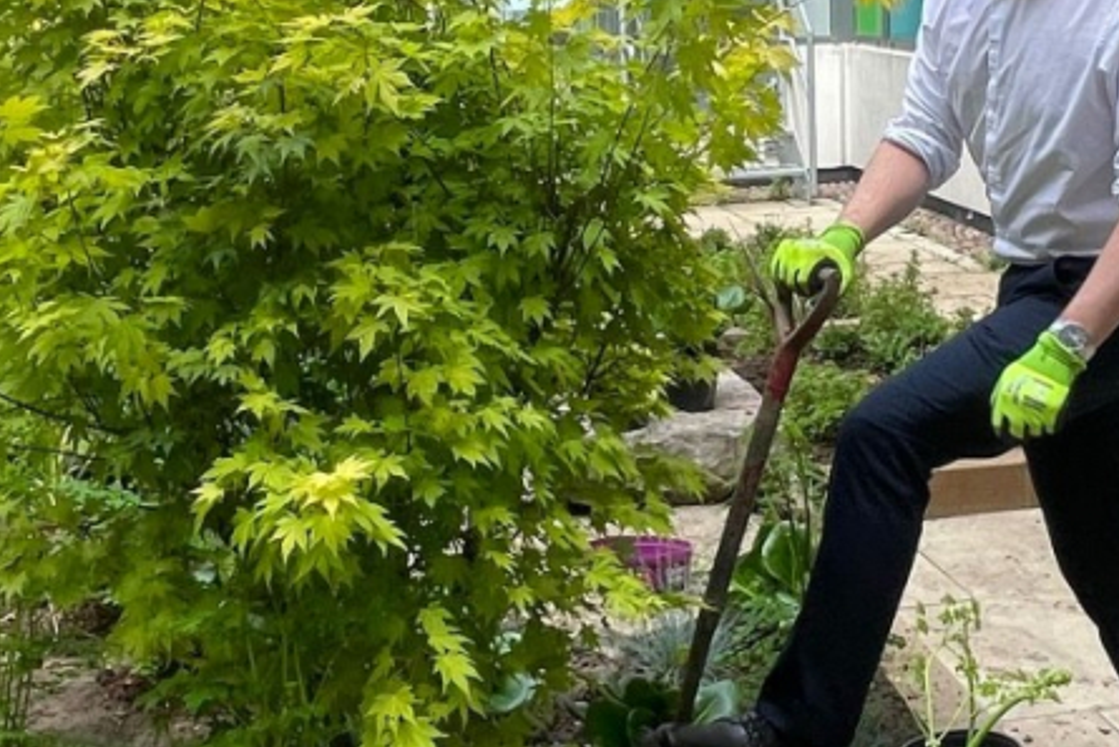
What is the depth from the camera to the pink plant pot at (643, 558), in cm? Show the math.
Opposite edges: (595, 544), (693, 551)
True span across the line of sight ≈ 21.0 cm
Span in the image = √((693 - 595)² + (551 - 544)²) = 98 px
Focal length ≈ 1830 px
Distance from the camera = focal length · true span / span in the image = 1830 · 21.0 / 98 = 392.1 cm
